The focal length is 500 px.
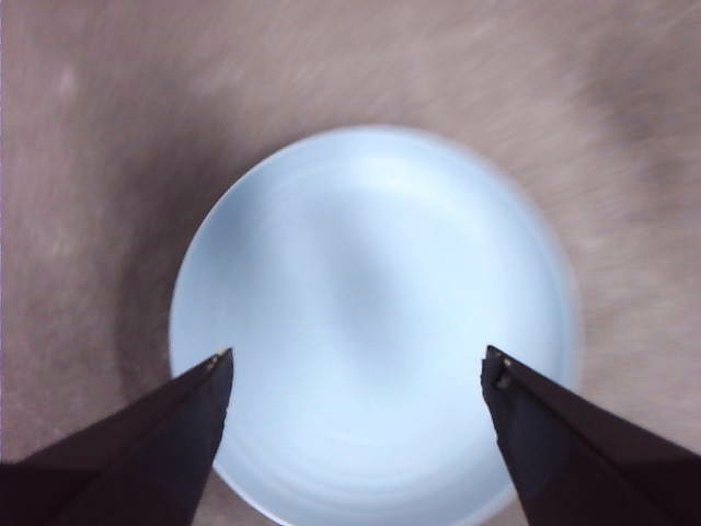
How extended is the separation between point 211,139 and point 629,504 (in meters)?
0.257

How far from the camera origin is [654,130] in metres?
0.335

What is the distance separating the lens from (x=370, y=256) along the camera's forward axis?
269 mm

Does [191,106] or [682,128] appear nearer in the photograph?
[191,106]

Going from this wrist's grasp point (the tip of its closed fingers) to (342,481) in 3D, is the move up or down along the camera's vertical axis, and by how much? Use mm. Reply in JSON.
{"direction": "down", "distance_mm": 76}

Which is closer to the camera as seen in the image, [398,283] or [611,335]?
[398,283]

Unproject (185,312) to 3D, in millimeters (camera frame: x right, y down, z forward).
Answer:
(-80, 22, 229)

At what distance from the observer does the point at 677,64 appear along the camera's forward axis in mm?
357

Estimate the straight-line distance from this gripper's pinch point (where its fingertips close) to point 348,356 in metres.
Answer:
0.123

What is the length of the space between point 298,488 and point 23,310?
0.501 feet

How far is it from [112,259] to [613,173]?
11.75 inches

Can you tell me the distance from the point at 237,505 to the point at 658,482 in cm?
20.7

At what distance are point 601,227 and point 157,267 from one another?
258 mm

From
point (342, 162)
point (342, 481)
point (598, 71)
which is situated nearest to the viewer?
point (342, 481)

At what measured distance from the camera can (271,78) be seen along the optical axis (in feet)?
0.958

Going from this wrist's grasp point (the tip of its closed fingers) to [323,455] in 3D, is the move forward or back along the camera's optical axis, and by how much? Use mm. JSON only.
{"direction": "forward", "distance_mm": 107}

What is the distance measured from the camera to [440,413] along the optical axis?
10.03 inches

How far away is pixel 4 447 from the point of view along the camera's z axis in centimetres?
21.9

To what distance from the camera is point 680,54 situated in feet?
1.182

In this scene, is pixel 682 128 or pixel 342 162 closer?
pixel 342 162

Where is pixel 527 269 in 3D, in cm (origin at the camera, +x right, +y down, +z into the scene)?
(9.2, 0.3, 27.2)

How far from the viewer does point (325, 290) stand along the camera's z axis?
0.260 meters

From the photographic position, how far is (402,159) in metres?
0.274

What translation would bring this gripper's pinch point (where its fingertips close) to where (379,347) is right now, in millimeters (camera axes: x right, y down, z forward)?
(11, 17, 125)

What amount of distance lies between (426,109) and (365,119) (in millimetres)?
40

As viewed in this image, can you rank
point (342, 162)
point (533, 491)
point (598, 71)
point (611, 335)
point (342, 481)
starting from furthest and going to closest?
point (598, 71)
point (611, 335)
point (342, 162)
point (342, 481)
point (533, 491)

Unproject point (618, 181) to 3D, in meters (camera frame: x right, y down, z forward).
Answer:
(0.164, -0.052, 0.317)
